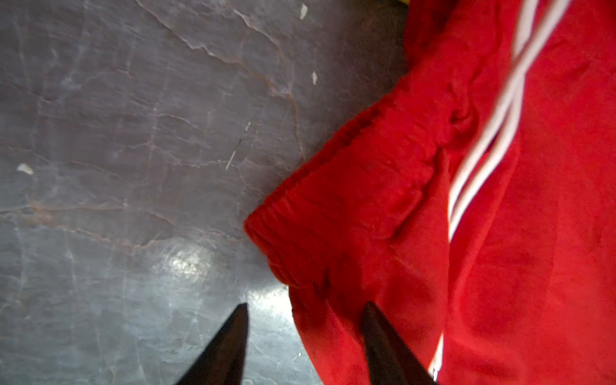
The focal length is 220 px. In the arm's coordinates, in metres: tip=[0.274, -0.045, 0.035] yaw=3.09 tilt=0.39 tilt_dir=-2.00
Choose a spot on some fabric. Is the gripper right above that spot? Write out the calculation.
Fabric: at (516, 290)
Spot straight below the gripper: (303, 313)
Offset right in the image ~ 0.106 m
Offset up in the image ~ 0.004 m
Image right, in the arm's axes = (cos(yaw), sin(yaw)) = (cos(3.09), sin(3.09)) = (-0.999, 0.052)
Image up, in the arm's axes = (-sin(yaw), cos(yaw)) = (-0.052, -0.999)
Move = offset right * image right + offset up * image up = 0.106 * (-0.999, 0.052) + 0.004 * (-0.052, -0.999) = (-0.106, 0.002) m
Goal = tip + move = (0.274, -0.045) + (-0.106, 0.002) = (0.168, -0.043) m
Distance to move = sqrt((-0.106)**2 + 0.002**2) = 0.106 m
Lined up (within 0.02 m)? 0.106 >= 0.02, so no
